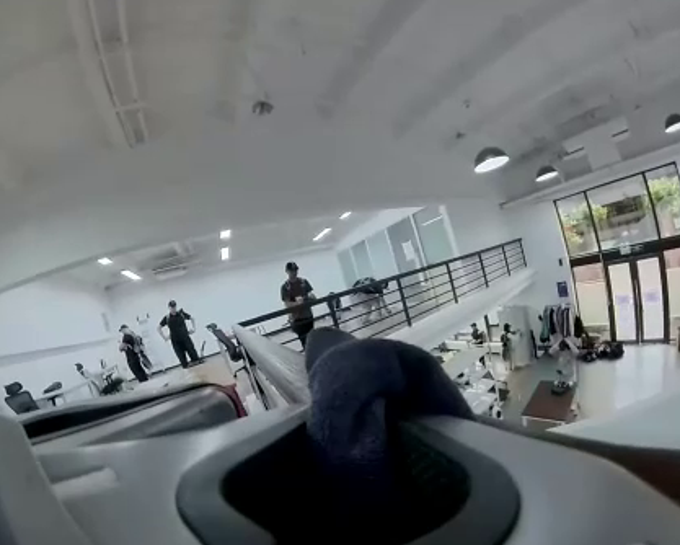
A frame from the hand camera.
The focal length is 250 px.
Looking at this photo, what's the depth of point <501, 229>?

5.646m

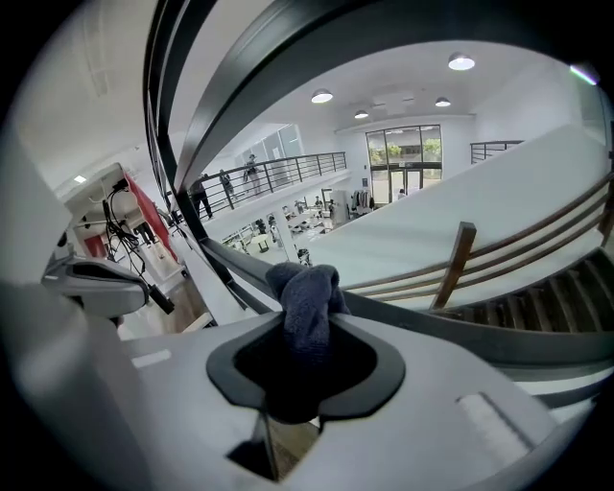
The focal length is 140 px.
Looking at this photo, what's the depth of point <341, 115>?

4.983m

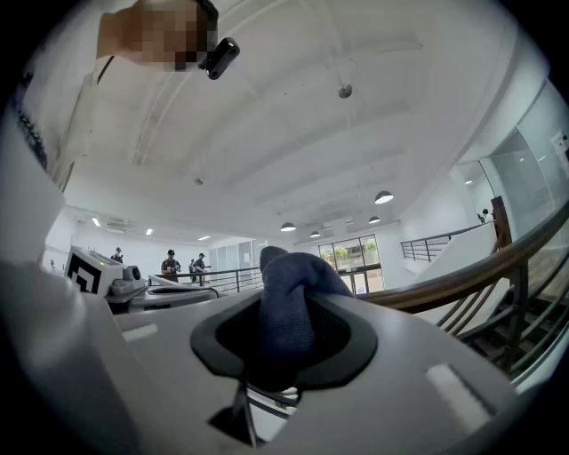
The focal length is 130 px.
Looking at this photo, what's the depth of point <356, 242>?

6.903m

